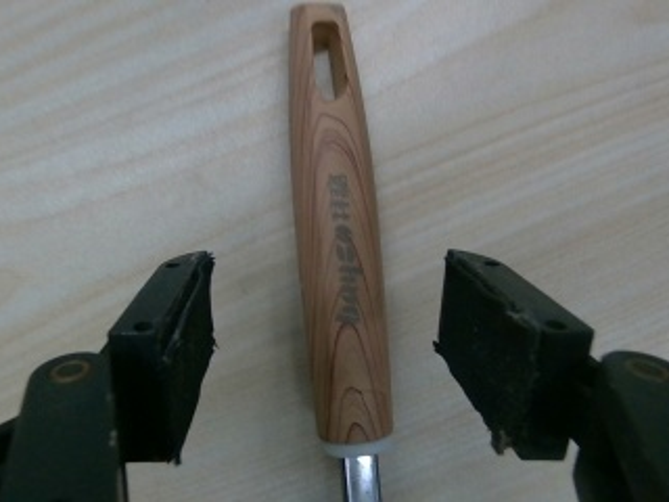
[request] does the spot at pixel x=475, y=111 sit further than 0.08 m away from the lens
Reply YES or NO.
[reply] YES
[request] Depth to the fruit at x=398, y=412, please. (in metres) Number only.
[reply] no fruit visible
[request] Can you see the whisk handle? Reply YES or NO.
[reply] YES
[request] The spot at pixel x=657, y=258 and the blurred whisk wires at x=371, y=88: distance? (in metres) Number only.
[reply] no blurred whisk wires visible
[request] What depth would a depth sensor at the camera report for the spot at pixel x=157, y=51? (in metres) Number only.
[reply] 0.14
